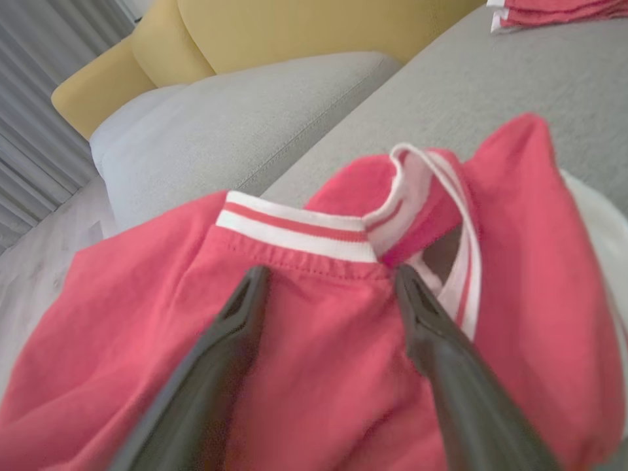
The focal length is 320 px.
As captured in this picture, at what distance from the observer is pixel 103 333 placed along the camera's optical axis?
0.113m

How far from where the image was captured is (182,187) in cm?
47.9

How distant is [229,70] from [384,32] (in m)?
0.806

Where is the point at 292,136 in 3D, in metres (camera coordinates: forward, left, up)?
(0.467, 0.031, 0.142)

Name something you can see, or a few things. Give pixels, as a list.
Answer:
- striped rib band (297, 229)

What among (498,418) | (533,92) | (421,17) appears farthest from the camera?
(421,17)

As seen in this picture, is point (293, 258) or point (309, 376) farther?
point (293, 258)

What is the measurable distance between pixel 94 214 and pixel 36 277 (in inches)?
19.22

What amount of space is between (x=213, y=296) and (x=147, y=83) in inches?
101.35

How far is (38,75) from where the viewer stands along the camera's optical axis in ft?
8.346

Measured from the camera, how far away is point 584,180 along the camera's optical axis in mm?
132

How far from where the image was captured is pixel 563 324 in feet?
0.235

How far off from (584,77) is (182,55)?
1585mm

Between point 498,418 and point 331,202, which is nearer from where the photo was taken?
point 498,418

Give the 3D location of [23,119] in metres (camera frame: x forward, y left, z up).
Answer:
(2.570, 2.298, 0.920)

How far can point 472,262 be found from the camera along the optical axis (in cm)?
9.1

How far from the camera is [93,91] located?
6.872ft

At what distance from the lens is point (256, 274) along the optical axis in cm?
9.6
